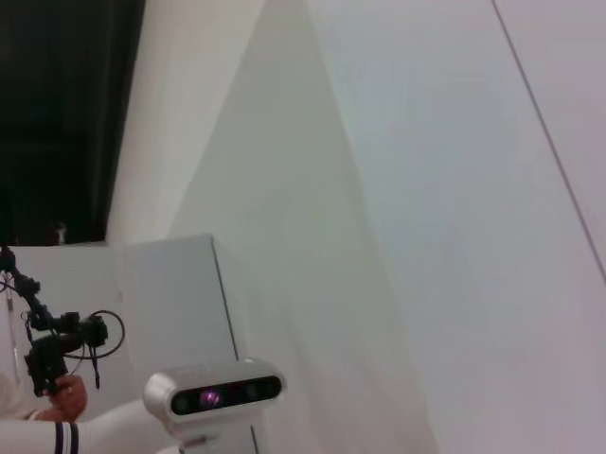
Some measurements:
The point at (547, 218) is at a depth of 0.7 m.
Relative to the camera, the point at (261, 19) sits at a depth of 1.8 m.
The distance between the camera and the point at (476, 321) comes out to 0.8 m.
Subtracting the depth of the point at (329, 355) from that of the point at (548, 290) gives -0.9 m.
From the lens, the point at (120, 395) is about 2.1 m away.
